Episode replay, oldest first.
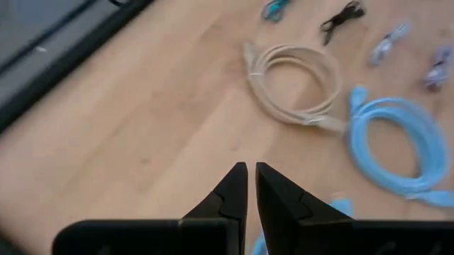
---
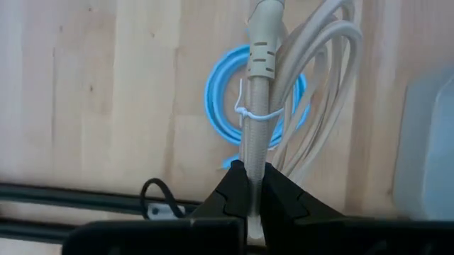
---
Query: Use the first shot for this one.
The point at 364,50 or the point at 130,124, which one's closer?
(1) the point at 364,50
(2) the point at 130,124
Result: (2)
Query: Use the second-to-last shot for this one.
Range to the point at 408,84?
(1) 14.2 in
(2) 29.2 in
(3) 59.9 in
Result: (1)
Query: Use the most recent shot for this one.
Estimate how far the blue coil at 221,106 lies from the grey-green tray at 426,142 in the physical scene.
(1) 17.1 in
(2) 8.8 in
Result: (2)
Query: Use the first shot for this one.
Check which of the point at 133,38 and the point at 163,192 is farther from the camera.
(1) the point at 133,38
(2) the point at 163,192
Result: (1)
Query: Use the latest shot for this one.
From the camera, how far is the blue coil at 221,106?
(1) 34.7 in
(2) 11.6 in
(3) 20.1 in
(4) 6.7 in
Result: (2)
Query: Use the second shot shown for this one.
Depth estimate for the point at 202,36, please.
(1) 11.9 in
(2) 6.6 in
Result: (1)
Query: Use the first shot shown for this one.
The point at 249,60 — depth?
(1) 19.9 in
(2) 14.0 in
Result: (2)
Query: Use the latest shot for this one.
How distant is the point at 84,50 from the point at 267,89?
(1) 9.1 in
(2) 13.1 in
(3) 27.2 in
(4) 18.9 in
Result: (2)
